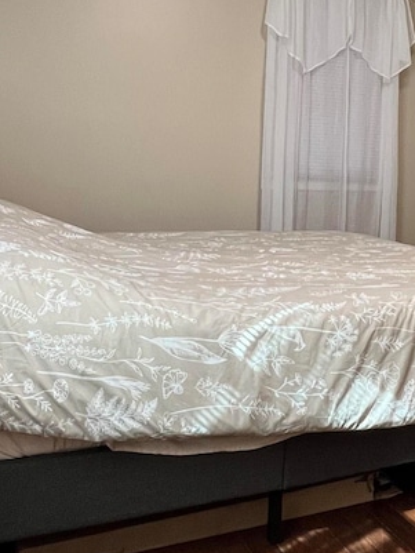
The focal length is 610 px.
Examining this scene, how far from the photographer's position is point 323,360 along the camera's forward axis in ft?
5.41

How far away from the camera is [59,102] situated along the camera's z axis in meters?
3.25

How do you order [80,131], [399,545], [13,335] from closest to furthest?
[13,335], [399,545], [80,131]

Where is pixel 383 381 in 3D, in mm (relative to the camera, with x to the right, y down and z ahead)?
(496, 288, 1708)

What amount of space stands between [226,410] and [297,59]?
2596 mm

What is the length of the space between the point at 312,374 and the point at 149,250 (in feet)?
3.61

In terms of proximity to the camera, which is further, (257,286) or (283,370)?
(257,286)

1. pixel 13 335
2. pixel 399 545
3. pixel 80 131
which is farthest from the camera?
pixel 80 131

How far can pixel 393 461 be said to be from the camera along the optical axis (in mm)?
1840

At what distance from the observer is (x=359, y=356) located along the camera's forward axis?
1678mm

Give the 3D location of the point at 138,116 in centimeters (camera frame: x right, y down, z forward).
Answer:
(-38, -90, 340)

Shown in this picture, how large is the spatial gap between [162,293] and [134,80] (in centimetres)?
202

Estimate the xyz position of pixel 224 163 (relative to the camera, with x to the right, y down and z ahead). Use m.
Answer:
(0.10, -0.68, 3.61)

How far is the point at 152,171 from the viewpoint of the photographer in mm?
3489

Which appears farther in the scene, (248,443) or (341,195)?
(341,195)

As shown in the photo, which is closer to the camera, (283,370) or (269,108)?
(283,370)

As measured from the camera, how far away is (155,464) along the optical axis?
62.9 inches

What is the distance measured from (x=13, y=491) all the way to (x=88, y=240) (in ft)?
3.20

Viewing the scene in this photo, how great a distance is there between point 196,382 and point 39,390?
0.36 meters

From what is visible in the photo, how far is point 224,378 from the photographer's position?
1564 mm

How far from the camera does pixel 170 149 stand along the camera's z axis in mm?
3496

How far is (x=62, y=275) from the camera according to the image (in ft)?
5.08

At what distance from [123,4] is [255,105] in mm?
937
